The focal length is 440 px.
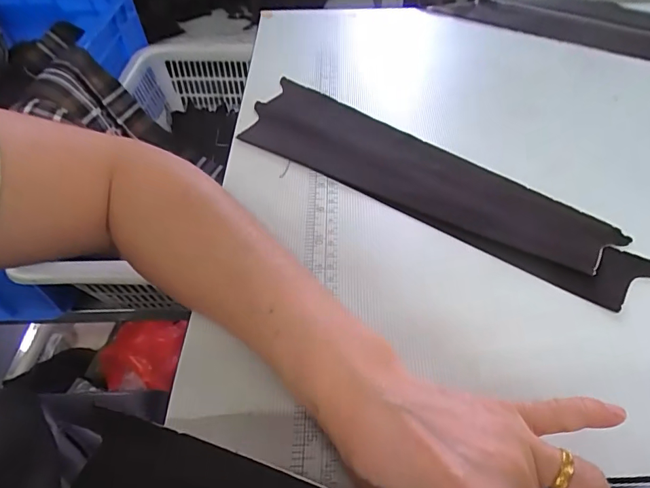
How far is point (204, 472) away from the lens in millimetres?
209

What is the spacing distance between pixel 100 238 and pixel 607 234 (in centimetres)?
33.0

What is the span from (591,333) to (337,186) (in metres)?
0.19

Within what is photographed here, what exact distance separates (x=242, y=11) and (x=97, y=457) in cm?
150.9

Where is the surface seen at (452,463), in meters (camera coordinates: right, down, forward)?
(0.049, 0.085, 0.167)

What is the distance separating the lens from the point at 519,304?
0.862 ft

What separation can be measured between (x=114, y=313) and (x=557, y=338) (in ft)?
1.71

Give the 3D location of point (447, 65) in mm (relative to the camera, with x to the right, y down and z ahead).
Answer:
(216, -315, 766)

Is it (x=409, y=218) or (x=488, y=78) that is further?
(x=488, y=78)

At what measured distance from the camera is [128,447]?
23.6 cm

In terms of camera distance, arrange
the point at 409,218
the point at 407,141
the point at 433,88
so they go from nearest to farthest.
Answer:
1. the point at 409,218
2. the point at 407,141
3. the point at 433,88

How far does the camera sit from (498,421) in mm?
183

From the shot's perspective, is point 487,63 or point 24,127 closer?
point 24,127

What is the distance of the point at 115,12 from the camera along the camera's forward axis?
707 mm

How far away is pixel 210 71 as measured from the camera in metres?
0.73

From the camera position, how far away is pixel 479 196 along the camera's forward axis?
314mm

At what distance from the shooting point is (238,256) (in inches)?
9.40

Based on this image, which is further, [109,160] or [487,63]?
[487,63]

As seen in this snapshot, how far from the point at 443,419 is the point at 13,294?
1.732 ft

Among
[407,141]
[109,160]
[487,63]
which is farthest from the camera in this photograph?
[487,63]

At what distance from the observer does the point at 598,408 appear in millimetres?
187

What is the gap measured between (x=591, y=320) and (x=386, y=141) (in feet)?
0.67

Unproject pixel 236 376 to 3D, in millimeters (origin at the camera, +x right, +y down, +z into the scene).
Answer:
(-48, 72, 247)
